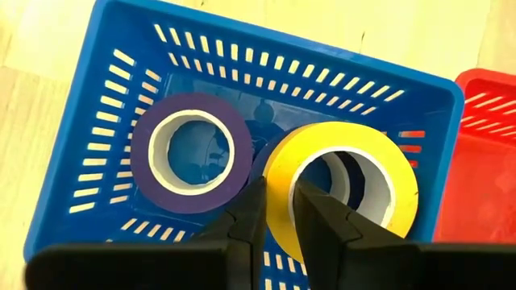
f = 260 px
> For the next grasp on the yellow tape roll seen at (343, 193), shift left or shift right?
Right.
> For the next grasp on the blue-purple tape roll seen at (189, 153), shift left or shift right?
Left.
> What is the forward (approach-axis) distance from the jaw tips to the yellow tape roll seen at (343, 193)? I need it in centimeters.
1.9 cm.
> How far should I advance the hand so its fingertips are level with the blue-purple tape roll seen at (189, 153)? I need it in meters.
0.048 m.
